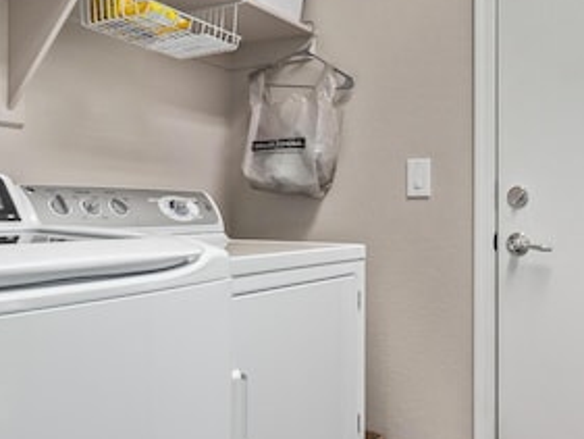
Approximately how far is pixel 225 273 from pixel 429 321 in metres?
1.11

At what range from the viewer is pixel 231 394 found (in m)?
1.20

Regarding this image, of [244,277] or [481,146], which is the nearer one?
[244,277]

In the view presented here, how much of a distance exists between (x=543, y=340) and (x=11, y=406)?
4.97ft

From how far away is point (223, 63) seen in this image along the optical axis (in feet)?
7.69

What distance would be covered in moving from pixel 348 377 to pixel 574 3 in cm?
126

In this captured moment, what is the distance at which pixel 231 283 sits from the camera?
3.99 feet

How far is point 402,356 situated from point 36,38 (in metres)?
1.45

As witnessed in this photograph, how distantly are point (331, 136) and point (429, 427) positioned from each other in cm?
102

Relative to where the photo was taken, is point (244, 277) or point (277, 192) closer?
point (244, 277)

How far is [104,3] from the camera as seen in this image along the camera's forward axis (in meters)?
1.59

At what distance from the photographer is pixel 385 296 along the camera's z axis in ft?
6.82

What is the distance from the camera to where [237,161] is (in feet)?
7.87

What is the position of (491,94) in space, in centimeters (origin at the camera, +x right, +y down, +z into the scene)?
(62, -39, 187)

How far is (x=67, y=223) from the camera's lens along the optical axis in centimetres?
149

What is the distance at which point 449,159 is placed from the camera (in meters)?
1.95

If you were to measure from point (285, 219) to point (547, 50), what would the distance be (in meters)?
1.06

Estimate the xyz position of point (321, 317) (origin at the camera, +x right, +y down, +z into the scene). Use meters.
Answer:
(0.08, 0.25, 1.55)

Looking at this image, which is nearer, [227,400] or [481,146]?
[227,400]

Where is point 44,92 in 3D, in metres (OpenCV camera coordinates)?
(-0.68, -0.35, 1.72)

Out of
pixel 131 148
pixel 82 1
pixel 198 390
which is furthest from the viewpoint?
pixel 131 148

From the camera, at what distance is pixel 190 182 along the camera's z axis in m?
2.23

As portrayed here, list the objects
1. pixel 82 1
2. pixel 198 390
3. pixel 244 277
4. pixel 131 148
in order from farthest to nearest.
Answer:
pixel 131 148 > pixel 82 1 > pixel 244 277 > pixel 198 390
